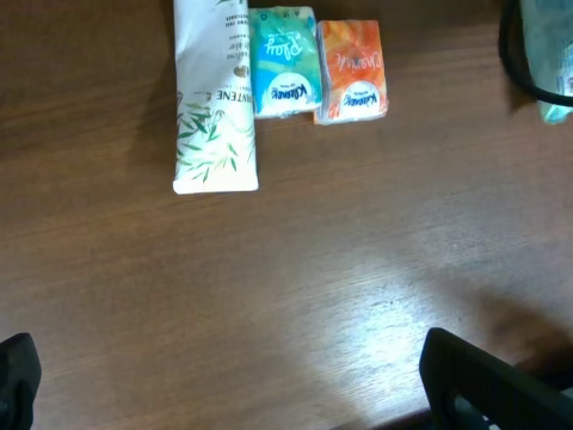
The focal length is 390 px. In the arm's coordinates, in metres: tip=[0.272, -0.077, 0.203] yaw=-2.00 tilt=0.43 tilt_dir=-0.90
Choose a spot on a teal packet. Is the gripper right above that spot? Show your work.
Teal packet: pixel (285, 75)
Spot straight below the gripper: (176, 237)
Gap right in the image ≈ 0.077 m
Gap up in the image ≈ 0.121 m
Image right, in the arm's axes = (cos(yaw), sin(yaw)) = (cos(-2.00), sin(-2.00)) = (-0.416, -0.909)
Image up, in the arm's axes = (-sin(yaw), cos(yaw)) = (0.909, -0.416)
Move = gap right × image right + gap up × image up = 0.077 × (-0.416, -0.909) + 0.121 × (0.909, -0.416) = (0.078, -0.120) m
Target = tip + move = (0.272, -0.077) + (0.078, -0.120) = (0.350, -0.197) m
Distance to move = √(0.078² + (-0.120)²) = 0.143 m
Lined up (within 0.02 m)? 0.143 ≥ 0.02, so no
